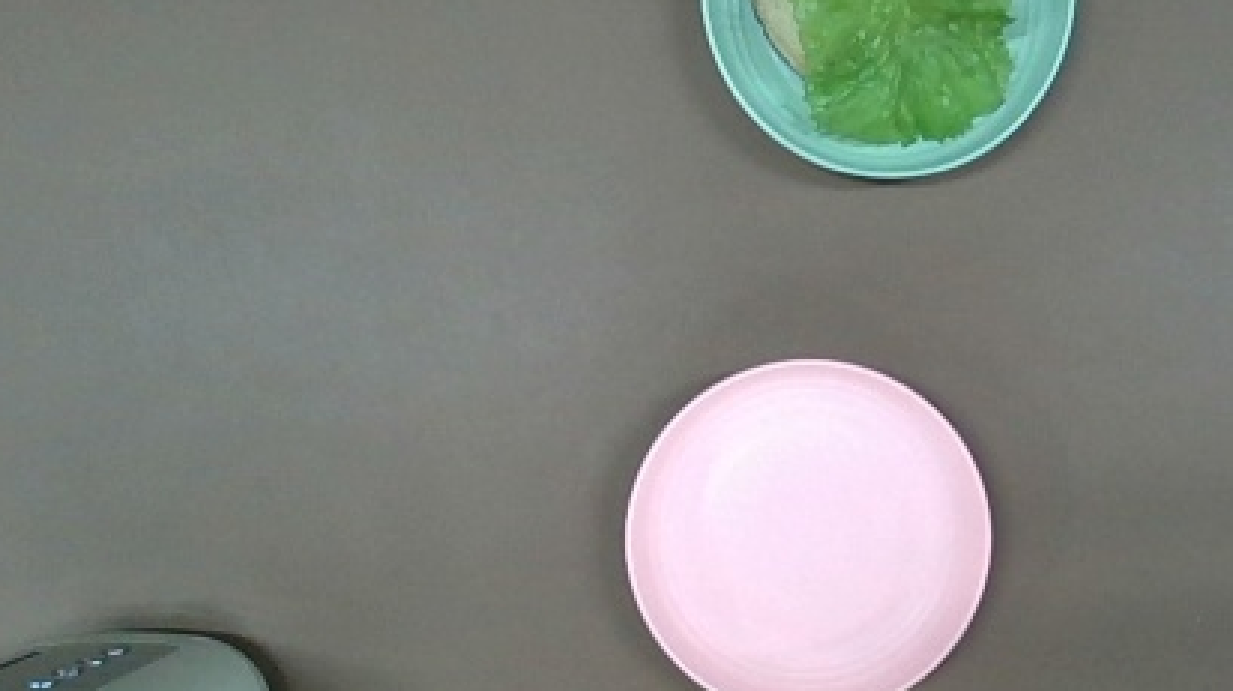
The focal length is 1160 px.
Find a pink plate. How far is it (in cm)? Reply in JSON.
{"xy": [812, 533], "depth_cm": 65.2}
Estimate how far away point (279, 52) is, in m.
0.629
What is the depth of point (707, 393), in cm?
63.1
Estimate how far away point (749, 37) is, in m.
0.627
